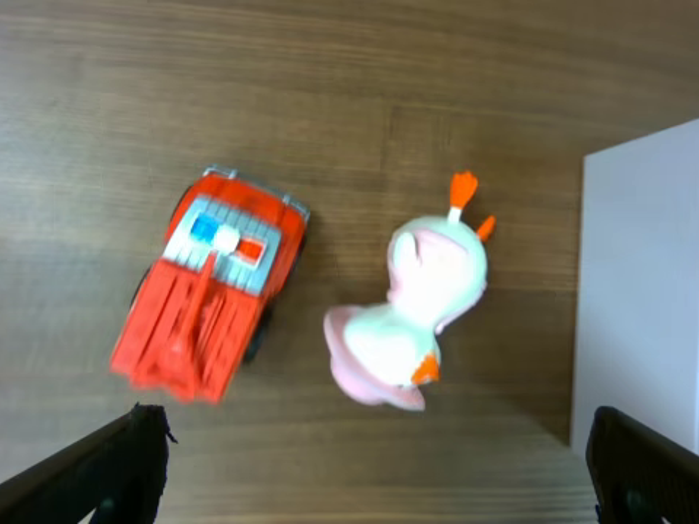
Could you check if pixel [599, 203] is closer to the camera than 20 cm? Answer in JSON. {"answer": false}
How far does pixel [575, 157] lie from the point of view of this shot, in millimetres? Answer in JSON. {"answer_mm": 293}
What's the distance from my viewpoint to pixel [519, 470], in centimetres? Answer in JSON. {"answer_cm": 28.6}
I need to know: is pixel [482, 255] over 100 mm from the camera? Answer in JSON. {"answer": true}
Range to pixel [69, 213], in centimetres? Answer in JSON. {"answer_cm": 24.6}
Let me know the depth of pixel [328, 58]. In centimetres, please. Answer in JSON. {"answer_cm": 26.8}
